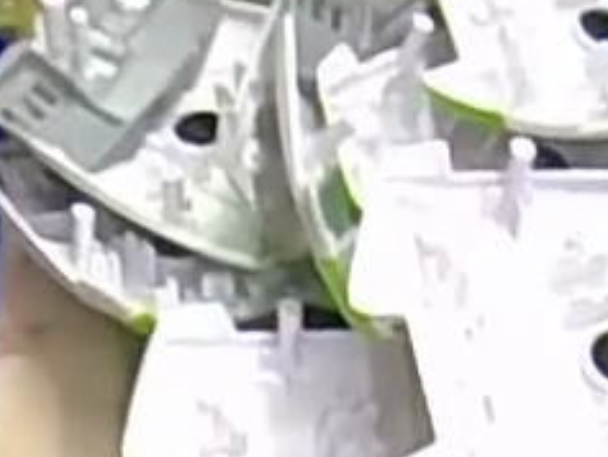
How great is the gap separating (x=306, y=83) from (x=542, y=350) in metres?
0.093

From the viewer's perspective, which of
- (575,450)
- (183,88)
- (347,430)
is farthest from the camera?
(183,88)

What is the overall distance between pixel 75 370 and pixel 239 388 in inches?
2.60

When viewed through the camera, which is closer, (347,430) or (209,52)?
(347,430)

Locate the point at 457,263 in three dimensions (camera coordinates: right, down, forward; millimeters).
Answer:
(35, 8, 374)

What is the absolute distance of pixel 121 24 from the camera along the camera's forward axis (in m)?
0.492

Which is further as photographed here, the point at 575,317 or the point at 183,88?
the point at 183,88

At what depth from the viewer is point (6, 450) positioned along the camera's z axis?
0.430 metres

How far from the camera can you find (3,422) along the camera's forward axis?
438 mm

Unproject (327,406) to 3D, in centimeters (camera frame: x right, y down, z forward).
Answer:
(0.6, 4.3, 40.2)

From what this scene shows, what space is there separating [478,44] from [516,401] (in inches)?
3.90

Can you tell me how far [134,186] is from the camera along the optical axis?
45.6cm

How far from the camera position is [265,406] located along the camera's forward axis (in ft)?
1.312

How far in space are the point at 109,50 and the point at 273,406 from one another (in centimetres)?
13.6

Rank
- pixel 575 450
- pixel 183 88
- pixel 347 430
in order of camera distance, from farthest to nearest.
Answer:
pixel 183 88, pixel 347 430, pixel 575 450

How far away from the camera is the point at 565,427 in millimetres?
353

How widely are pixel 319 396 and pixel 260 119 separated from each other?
7.8cm

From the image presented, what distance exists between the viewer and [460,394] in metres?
0.352

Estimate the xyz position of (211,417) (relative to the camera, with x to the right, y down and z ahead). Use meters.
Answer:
(-0.022, 0.045, 0.399)

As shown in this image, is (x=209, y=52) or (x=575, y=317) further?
(x=209, y=52)

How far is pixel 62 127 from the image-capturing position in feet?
1.544

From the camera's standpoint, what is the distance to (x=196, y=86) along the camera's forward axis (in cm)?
48.3

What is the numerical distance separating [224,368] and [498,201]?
0.078 meters
